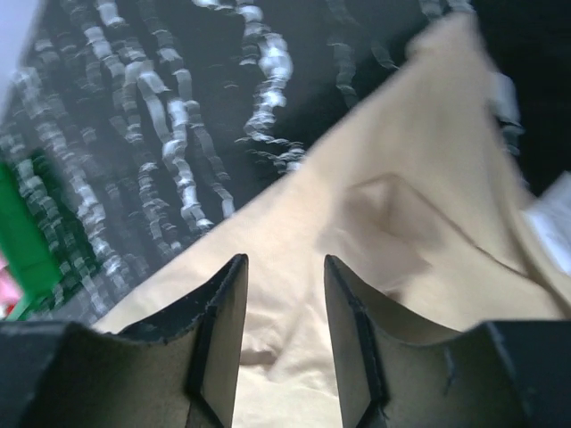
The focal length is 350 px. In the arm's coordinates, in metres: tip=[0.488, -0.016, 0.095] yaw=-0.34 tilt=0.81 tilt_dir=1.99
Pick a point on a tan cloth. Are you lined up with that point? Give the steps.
Tan cloth: at (407, 192)
Going straight down, the gripper lands at: (335, 233)
Gap right in the picture ≈ 0.028 m
Gap up in the picture ≈ 0.022 m
Picture right, in the arm's axes = (cos(yaw), sin(yaw)) = (cos(-0.34), sin(-0.34)) = (0.943, -0.333)
Picture up, in the arm's axes = (-sin(yaw), cos(yaw)) = (0.333, 0.943)
Move = gap right · picture right + gap up · picture up = 0.028 · (0.943, -0.333) + 0.022 · (0.333, 0.943) = (0.034, 0.011) m
Goal = tip + move = (0.488, -0.016) + (0.034, 0.011) = (0.522, -0.005) m
Distance to move = √(0.034² + 0.011²) = 0.036 m
Lined up (within 0.02 m)? 0.036 ≥ 0.02, so no
